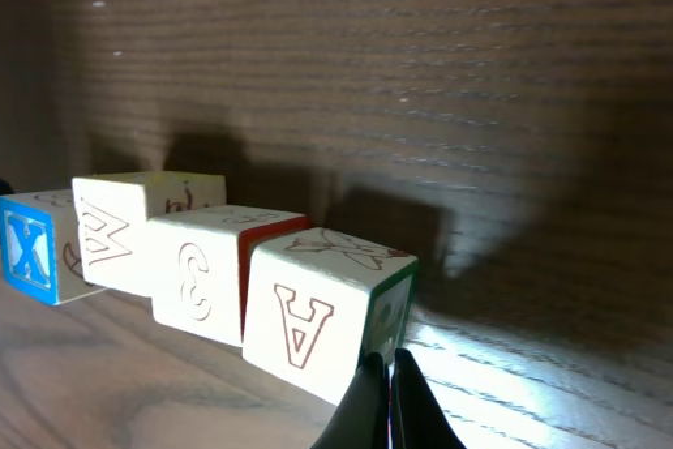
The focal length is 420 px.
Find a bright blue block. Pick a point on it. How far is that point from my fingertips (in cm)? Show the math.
Where the fingertips would meet: pixel (380, 387), depth: about 9.5 cm
Bright blue block: pixel (26, 226), depth: about 13.2 cm
Ahead = object depth - fingertip depth = 13.2 - 9.5 = 3.7 cm
Right of the fingertips: about -11.1 cm
Down from the fingertips: about -3.7 cm
Straight-line distance = sqrt(ahead^2 + right^2 + down^2) = sqrt(3.7^2 + (-11.1)^2 + (-3.7)^2) = 12.3 cm
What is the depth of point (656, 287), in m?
0.089
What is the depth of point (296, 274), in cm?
8.9
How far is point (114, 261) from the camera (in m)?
0.116
